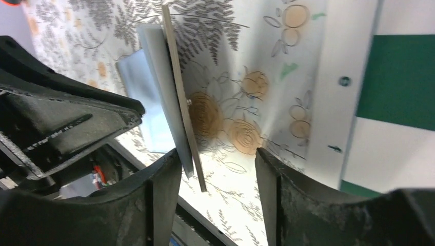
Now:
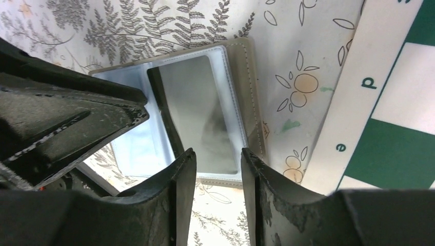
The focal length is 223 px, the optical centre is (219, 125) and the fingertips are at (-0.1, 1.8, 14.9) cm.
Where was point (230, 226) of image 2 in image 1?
[249, 199]
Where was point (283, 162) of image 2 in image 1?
[288, 115]
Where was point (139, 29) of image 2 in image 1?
[148, 11]
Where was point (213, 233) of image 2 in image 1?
[235, 208]
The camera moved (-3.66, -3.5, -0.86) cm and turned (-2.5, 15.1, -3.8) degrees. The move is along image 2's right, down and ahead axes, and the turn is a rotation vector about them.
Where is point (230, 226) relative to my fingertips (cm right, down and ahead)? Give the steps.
Match in image 1: (249, 199)
Lens distortion: small
With the camera's turn undone = (249, 199) rotated by (2.5, -15.1, 3.8) degrees = (185, 188)
Disparity in x = 185 - 230 = -45 px
Pixels from centre = 185 - 219 = -34 px
Depth = (focal length * move right - pixels from centre * move ahead) / disparity = (223 * (-3.66) - (-34) * (-0.86)) / (-45) = (-816.18 - 29.24) / (-45) = -845.42 / (-45) = 18.8 cm
Right of the camera = (x - centre x) * depth / focal length = (230 - 219) * 18.8 / 223 = 0.9 cm
Down from the camera = (y - centre y) * depth / focal length = (226 - 125) * 18.8 / 223 = 8.5 cm
Offset = (right, down, depth) - fingertips = (0.9, 8.5, 18.8) - (-0.1, 1.8, 14.9) = (1.0, 6.7, 3.9) cm
Would the fingertips close on that exact spot? no
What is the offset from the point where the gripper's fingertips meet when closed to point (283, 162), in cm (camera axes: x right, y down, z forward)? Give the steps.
Match in image 1: (288, 115)
Lens distortion: small
With the camera's turn undone = (288, 115) rotated by (2.5, -15.1, 3.8) degrees = (228, 108)
Disparity in x = 228 - 283 = -55 px
Pixels from centre = 228 - 219 = 9 px
Depth = (focal length * move right - pixels from centre * move ahead) / disparity = (223 * (-3.66) - 9 * (-0.86)) / (-55) = (-816.18 - (-7.74)) / (-55) = -808.44 / (-55) = 14.7 cm
Right of the camera = (x - centre x) * depth / focal length = (283 - 219) * 14.7 / 223 = 4.2 cm
Down from the camera = (y - centre y) * depth / focal length = (162 - 125) * 14.7 / 223 = 2.4 cm
Offset = (right, down, depth) - fingertips = (4.2, 2.4, 14.7) - (-0.1, 1.8, 14.9) = (4.3, 0.6, -0.2) cm
Would the fingertips close on that exact spot? maybe
